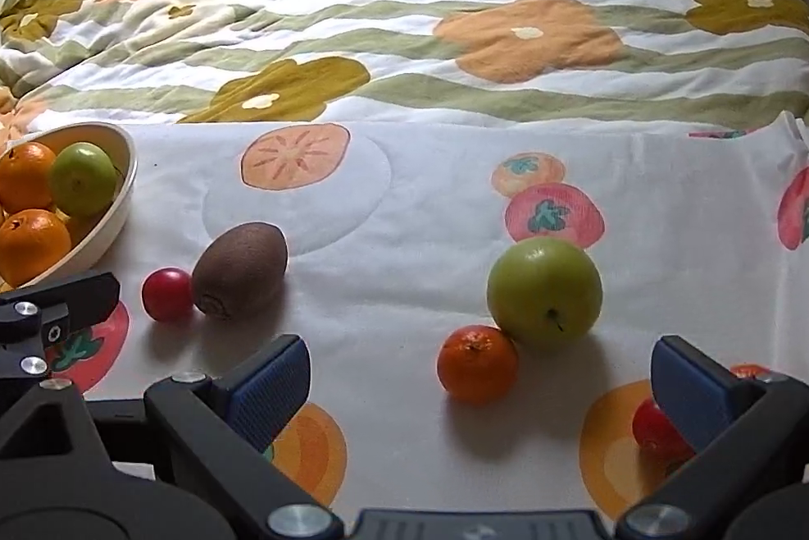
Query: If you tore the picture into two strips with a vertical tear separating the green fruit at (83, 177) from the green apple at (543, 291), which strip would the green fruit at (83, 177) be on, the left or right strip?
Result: left
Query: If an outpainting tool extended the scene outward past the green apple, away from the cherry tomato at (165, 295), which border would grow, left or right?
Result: right
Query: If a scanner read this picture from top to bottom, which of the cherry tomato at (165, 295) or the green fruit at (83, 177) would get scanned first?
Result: the green fruit
